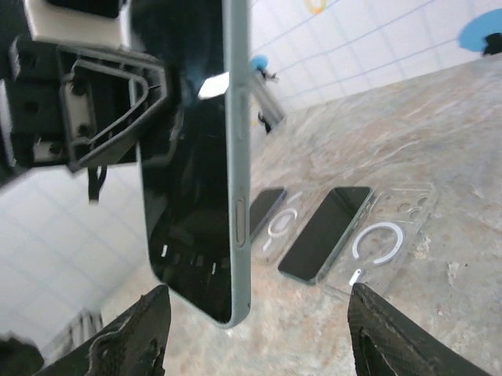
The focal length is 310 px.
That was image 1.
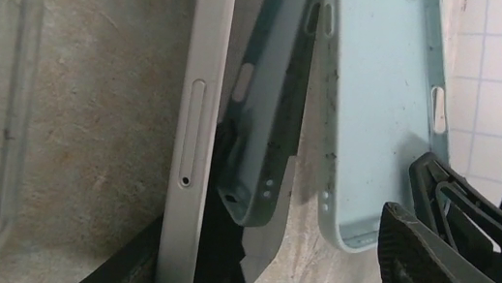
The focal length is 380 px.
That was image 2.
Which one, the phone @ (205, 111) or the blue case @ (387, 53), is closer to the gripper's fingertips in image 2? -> The phone.
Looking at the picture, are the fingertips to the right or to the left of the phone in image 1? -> Left.
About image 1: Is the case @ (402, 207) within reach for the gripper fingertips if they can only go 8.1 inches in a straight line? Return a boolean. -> False
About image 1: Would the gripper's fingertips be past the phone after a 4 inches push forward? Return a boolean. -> False
